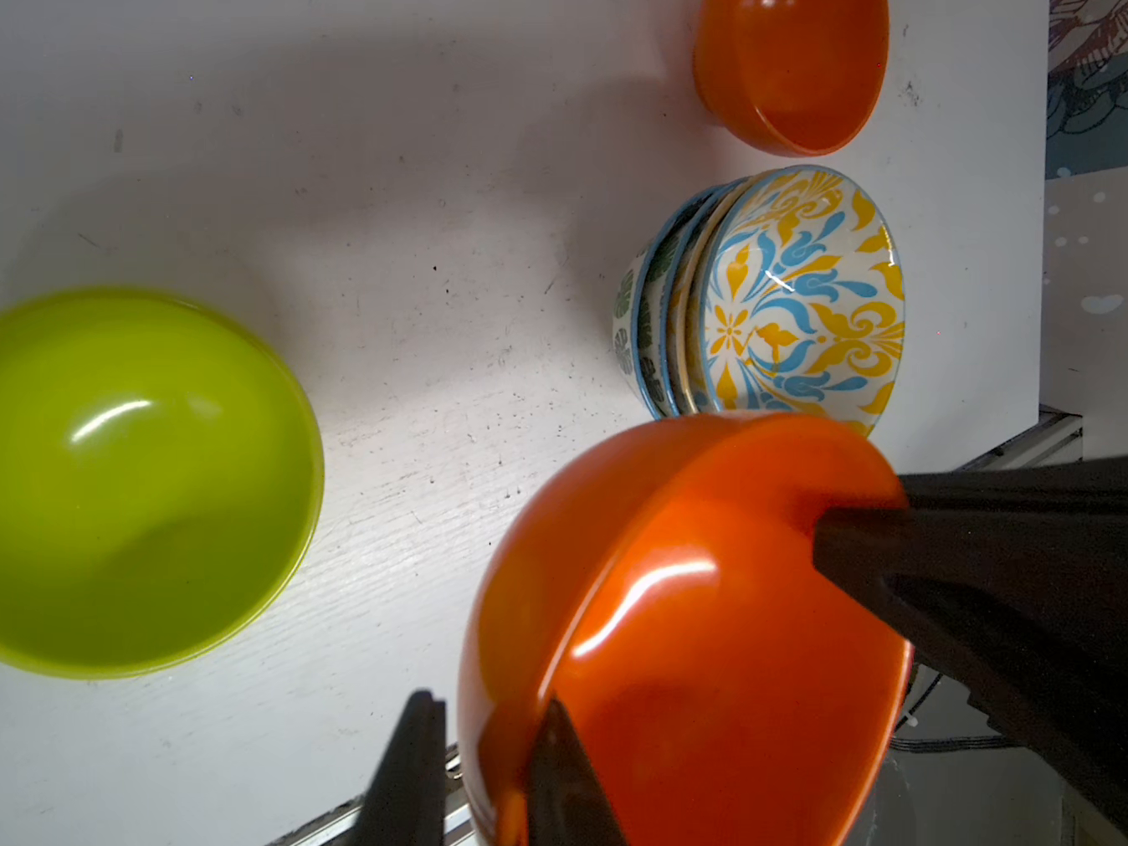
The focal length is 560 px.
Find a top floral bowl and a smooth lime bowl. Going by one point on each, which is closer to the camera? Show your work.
Top floral bowl: at (797, 301), depth ≈ 28.0 cm
Smooth lime bowl: at (99, 472), depth ≈ 20.3 cm
Comparison: 20.3 < 28.0
Closer: smooth lime bowl
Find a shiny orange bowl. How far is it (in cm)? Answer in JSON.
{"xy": [792, 47], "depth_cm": 30.3}
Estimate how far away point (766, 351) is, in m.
0.28
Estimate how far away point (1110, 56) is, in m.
0.47
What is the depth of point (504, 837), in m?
0.08
